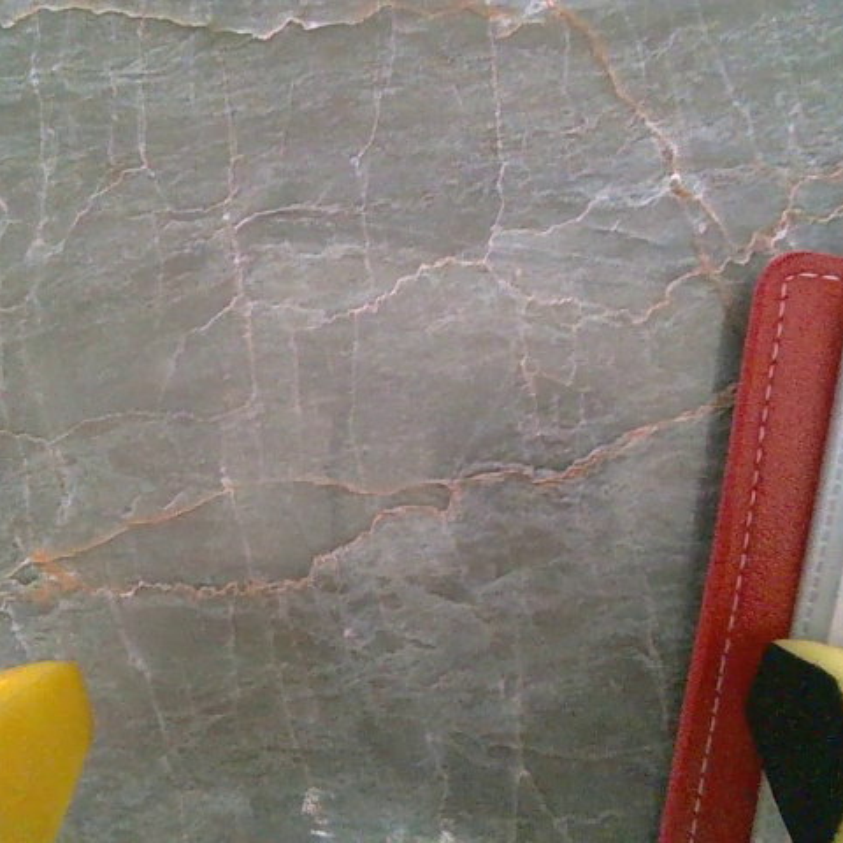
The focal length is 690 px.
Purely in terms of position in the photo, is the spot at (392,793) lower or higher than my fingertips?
The spot at (392,793) is lower in the photo.

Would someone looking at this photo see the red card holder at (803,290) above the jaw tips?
Yes.

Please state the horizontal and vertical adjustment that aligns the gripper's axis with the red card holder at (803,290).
Aligning the claw with the red card holder at (803,290) in the gripper's own frame takes 54mm to the right and 46mm up.

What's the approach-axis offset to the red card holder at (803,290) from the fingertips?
Close to 28mm.

